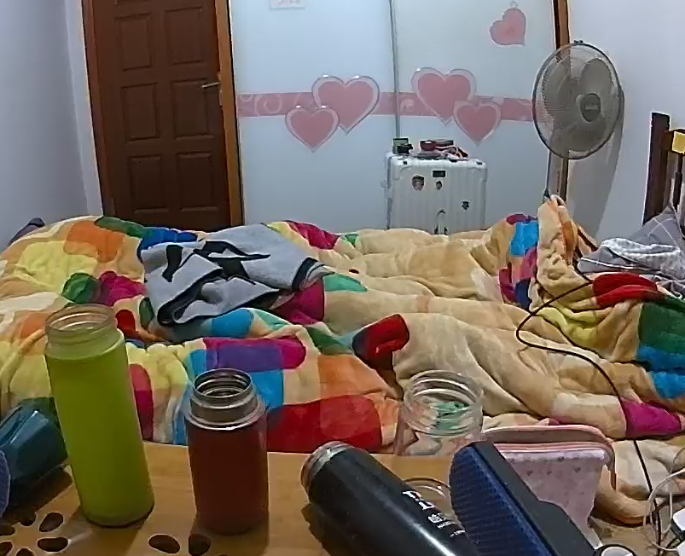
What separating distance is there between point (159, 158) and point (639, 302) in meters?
2.716

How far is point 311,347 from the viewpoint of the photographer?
2.505 ft

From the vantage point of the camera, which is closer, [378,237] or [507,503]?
[507,503]

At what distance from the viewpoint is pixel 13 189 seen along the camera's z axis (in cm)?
206.3

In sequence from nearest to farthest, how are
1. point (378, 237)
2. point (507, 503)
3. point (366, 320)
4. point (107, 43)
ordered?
point (507, 503), point (366, 320), point (378, 237), point (107, 43)

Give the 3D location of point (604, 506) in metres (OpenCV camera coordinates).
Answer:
(0.377, 0.298, 0.612)

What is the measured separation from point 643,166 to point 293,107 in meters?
1.482

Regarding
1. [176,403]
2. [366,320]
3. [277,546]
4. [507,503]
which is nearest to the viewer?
[507,503]

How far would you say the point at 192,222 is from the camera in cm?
301.0

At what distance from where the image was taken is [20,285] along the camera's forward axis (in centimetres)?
93.9

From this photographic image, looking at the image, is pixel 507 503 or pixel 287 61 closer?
pixel 507 503

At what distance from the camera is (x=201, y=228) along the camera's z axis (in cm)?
301.9

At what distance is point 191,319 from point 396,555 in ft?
2.136

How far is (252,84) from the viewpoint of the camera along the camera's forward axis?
221.1 centimetres

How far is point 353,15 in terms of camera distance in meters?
2.112

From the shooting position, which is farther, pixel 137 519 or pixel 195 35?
pixel 195 35

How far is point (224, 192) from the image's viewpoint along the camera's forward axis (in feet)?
9.680

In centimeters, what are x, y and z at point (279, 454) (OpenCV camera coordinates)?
(-5.7, 17.2, 49.0)

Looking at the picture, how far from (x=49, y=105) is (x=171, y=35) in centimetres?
78.6

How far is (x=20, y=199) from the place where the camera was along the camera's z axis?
2.129 m

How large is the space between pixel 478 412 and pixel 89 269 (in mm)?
1003

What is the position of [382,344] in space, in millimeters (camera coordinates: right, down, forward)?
(62, 99, 801)

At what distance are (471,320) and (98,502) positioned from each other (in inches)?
27.68
